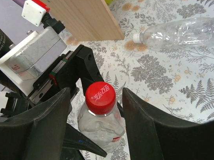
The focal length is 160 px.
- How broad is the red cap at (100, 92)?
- My estimate is 0.028 m.
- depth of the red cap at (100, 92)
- Close to 0.148 m.
